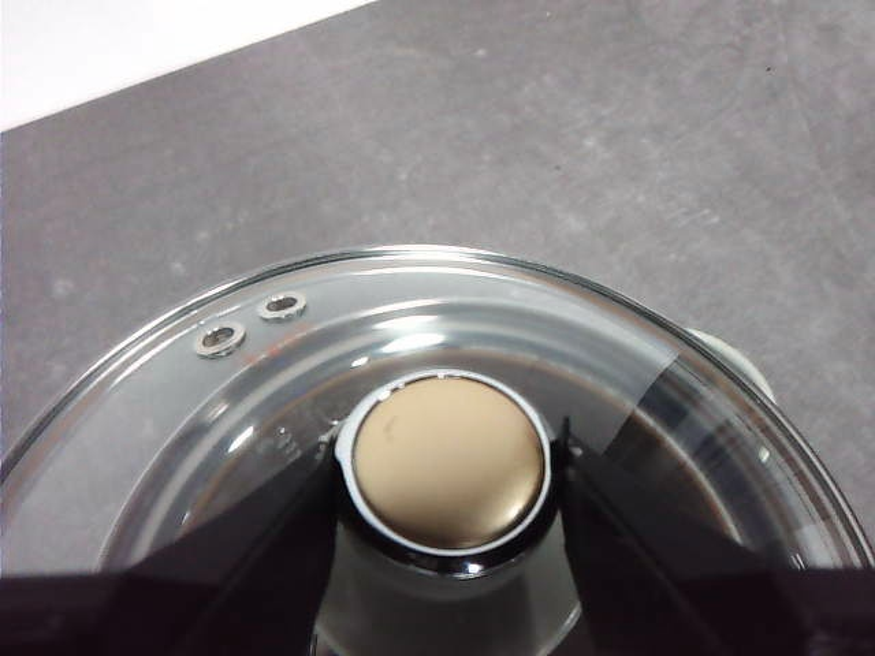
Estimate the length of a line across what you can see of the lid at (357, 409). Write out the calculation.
True size ≈ 19.1 cm
Endpoints: (53, 408), (779, 412)
Size in the image = sqrt((779 - 53)^2 + (412 - 408)^2) = 726 px
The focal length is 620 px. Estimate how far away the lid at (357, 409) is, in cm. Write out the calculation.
Depth = focal length * true size / size in the image = 620 * 19.1 / 726 = 16.3 cm
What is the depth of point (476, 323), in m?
0.185
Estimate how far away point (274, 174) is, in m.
0.502
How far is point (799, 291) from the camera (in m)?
0.424
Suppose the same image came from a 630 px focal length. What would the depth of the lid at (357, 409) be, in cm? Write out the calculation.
Depth = focal length * true size / size in the image = 630 * 19.1 / 726 = 16.6 cm
